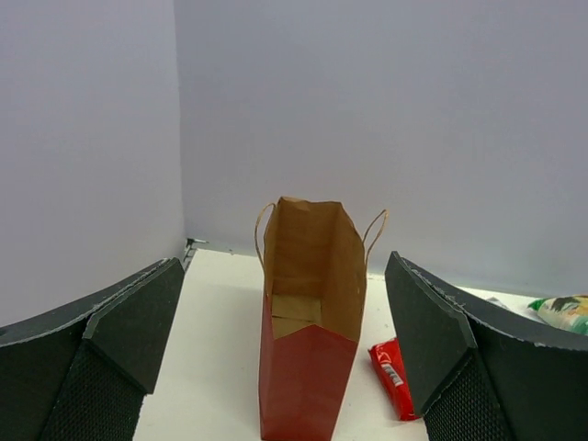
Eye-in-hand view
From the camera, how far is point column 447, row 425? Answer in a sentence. Point column 447, row 425 is at a depth of 9.2 centimeters.
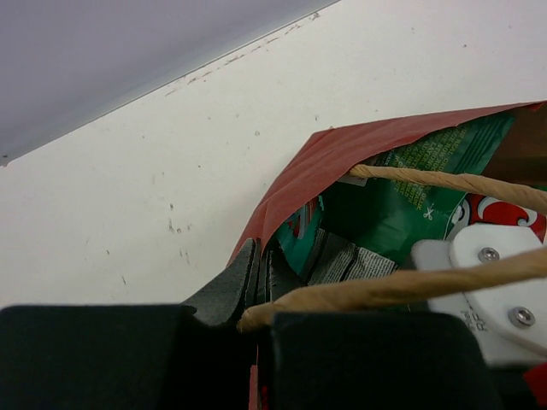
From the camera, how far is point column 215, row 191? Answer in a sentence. Point column 215, row 191 is at a depth of 46.7 centimeters.
